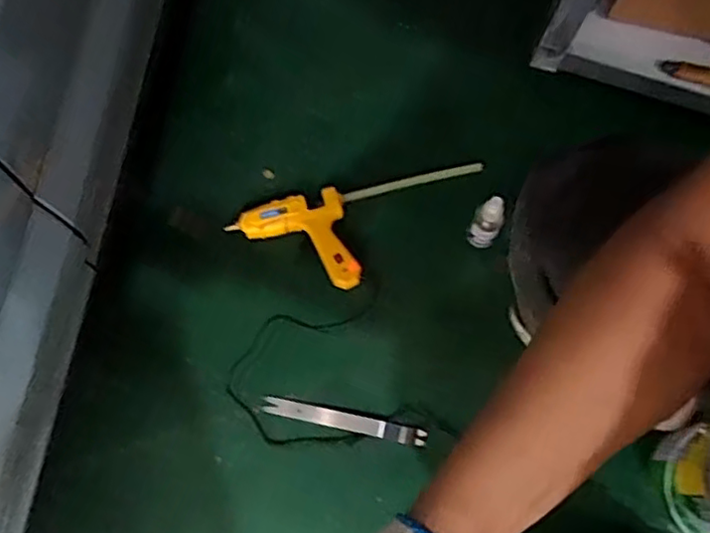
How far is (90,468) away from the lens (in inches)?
34.57

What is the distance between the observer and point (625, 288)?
355 mm

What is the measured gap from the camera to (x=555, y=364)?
0.350m

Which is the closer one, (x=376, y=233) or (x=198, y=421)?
(x=198, y=421)

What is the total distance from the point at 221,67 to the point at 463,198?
1.709 ft

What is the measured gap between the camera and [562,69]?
0.938 m

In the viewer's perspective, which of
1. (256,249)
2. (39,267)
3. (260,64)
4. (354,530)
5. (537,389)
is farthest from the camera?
(260,64)

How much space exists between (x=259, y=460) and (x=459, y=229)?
0.464 meters

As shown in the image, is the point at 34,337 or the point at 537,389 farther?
the point at 34,337

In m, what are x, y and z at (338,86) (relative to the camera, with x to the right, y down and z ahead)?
(-0.030, -0.323, 1.120)

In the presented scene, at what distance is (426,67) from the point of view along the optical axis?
105.2 centimetres

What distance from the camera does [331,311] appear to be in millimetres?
921

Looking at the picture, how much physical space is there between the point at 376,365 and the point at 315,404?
0.103 metres

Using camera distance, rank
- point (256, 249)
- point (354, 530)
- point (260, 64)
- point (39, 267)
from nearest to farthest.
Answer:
point (39, 267) < point (354, 530) < point (256, 249) < point (260, 64)

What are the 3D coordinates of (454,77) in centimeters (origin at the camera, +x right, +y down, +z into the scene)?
(16.4, -31.3, 103.2)

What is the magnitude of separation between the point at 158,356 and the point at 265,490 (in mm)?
245

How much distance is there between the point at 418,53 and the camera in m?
1.034

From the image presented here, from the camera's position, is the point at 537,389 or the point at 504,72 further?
the point at 504,72

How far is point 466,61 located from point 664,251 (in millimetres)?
720

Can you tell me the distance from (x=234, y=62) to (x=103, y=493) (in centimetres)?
75.6

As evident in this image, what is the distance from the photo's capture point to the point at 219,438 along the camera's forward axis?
0.880 m

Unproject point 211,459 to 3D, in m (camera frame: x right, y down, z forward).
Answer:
(-0.202, 0.270, 0.875)

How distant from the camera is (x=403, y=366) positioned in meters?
0.901
